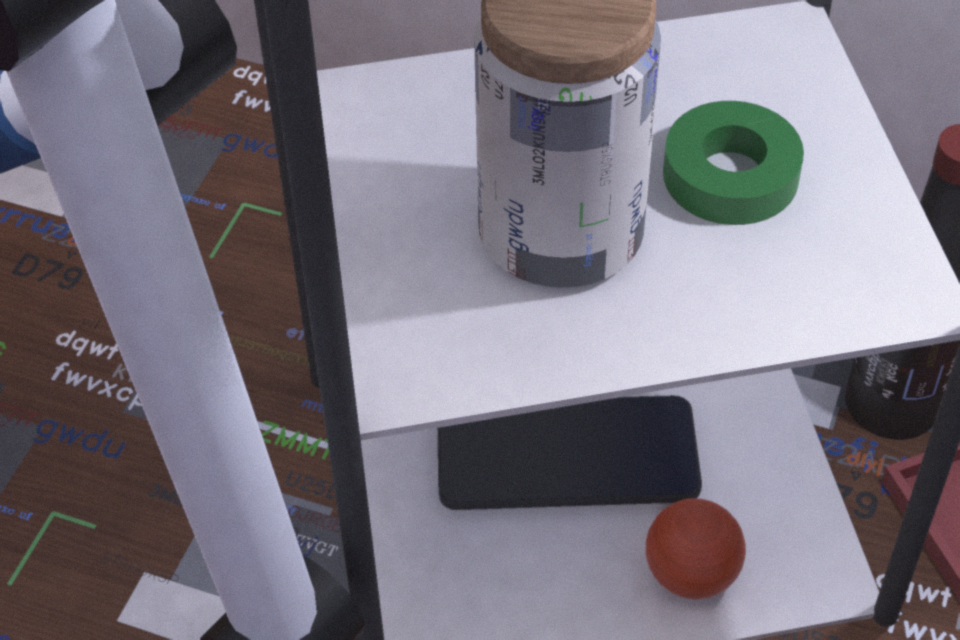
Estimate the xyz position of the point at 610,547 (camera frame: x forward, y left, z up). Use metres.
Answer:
(1.019, -0.078, -0.136)

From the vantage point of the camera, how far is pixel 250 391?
1.10 metres

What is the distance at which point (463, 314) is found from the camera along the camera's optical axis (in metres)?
0.80

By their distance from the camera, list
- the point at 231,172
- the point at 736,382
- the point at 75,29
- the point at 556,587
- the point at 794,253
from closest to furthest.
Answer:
the point at 75,29, the point at 794,253, the point at 556,587, the point at 736,382, the point at 231,172

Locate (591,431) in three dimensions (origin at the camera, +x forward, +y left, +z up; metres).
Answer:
(1.063, -0.069, -0.069)

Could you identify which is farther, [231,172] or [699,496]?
[231,172]

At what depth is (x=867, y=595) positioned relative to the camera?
1.00 metres

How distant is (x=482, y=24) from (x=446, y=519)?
398 mm

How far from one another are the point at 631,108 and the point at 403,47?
74.2cm

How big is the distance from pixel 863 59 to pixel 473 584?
0.53 m

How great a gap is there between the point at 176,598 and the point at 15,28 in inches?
22.04

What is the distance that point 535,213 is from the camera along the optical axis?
76.5 centimetres

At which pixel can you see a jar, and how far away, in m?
(564, 134), 0.723 m

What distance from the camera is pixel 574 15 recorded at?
2.336 ft

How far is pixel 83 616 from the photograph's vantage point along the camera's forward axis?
1001 mm

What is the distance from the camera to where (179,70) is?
0.68m

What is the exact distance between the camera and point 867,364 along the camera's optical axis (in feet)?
3.41
